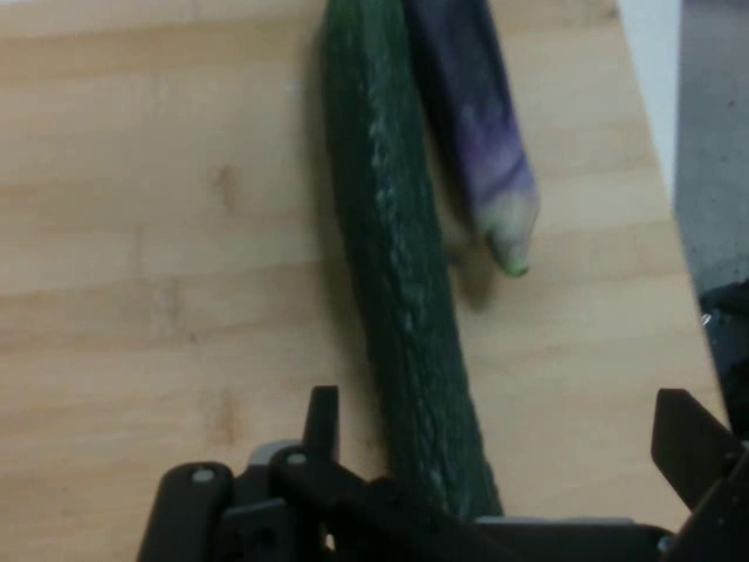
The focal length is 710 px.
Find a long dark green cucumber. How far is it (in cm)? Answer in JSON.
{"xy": [398, 256], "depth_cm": 26.1}
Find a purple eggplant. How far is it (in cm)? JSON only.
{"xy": [468, 130], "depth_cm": 27.7}
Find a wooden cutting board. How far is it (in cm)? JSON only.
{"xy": [141, 234], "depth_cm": 29.5}
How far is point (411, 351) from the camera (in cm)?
25.4
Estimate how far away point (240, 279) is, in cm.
29.2
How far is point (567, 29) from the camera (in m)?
0.325
